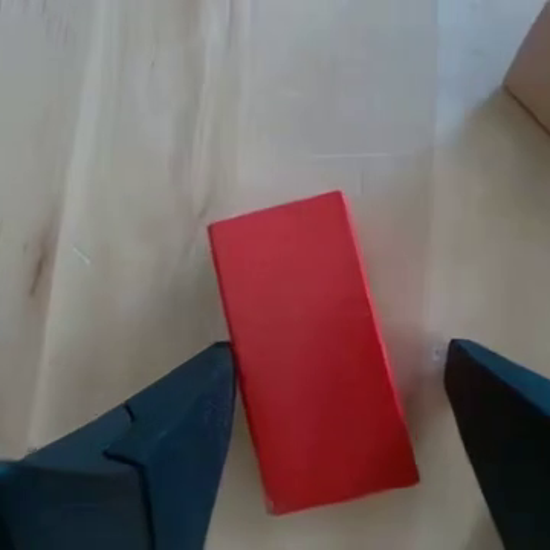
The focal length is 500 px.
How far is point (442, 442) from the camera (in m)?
0.109
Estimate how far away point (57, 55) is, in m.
0.130
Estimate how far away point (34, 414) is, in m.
0.117
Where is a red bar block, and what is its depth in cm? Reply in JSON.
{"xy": [309, 367], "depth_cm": 9.8}
